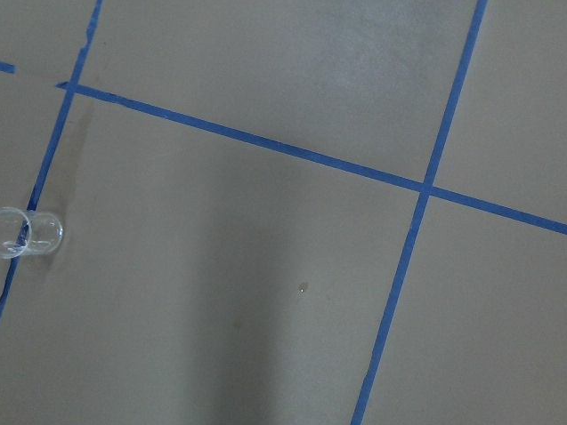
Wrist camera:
Query: Guess how far the spot at 108,256 is from the lens. (in inches) Number only.
Result: 17.5
Query: the camera and the spot at 361,189 more than 40 inches apart?
Result: No.
Query: Is the spot at 119,412 less than 10 inches out from the lens?
Result: No.
Query: What's the z-distance of the spot at 190,241 from the camera? (in inches) Number only.
Result: 17.3
Query: Would you say the spot at 368,352 sits under 40 inches away from the camera?
Result: Yes.
Query: What depth does the camera see the spot at 34,194 at? (in inches) Number only.
Result: 17.9
